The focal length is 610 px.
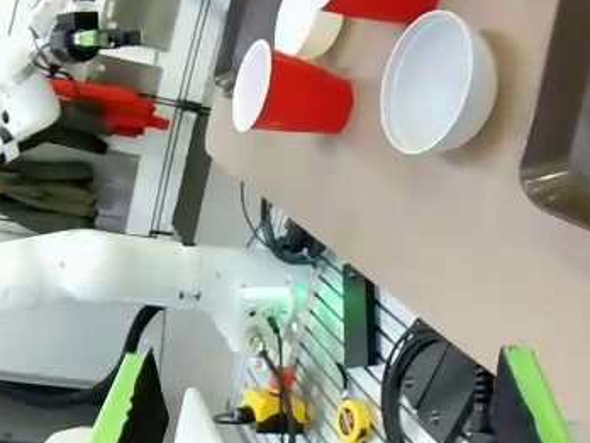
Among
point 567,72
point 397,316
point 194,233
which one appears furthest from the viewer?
point 194,233

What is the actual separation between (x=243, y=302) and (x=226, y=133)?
0.951 ft

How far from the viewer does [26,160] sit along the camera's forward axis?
13.313ft

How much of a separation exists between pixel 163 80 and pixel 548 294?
433.8 centimetres

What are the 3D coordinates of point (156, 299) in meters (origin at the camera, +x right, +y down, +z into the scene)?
(-0.218, 0.124, 0.948)

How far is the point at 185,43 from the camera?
4.40 metres

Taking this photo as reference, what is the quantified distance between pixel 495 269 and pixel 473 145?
0.335ft

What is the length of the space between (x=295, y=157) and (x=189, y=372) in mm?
3500

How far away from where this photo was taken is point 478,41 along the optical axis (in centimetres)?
41.1

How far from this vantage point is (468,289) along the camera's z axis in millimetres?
445

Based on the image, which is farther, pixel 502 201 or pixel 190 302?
pixel 190 302

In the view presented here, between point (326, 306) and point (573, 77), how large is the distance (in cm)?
62.4

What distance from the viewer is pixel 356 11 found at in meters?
0.51

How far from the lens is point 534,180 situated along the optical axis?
0.37 meters

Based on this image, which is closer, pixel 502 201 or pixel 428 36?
pixel 502 201

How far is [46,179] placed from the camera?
4.10 meters

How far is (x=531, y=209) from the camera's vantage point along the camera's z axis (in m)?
0.40

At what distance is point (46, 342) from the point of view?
442.9cm

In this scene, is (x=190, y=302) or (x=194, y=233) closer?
(x=190, y=302)

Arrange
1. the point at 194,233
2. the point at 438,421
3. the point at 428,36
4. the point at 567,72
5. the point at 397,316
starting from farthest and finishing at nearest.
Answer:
the point at 194,233 → the point at 397,316 → the point at 438,421 → the point at 428,36 → the point at 567,72

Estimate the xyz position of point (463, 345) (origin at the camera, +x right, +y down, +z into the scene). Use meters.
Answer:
(0.125, 0.094, 0.442)

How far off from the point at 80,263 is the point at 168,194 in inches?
149.20

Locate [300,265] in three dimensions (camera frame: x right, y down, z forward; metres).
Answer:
(0.009, 0.071, 0.987)
